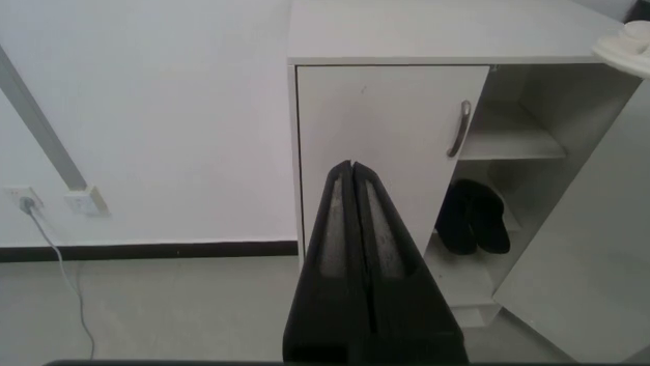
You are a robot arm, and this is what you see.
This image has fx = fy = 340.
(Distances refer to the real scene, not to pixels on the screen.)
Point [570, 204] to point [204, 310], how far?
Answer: About 872 millimeters
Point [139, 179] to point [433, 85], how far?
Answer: About 725 millimeters
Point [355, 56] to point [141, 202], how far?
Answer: About 742 millimeters
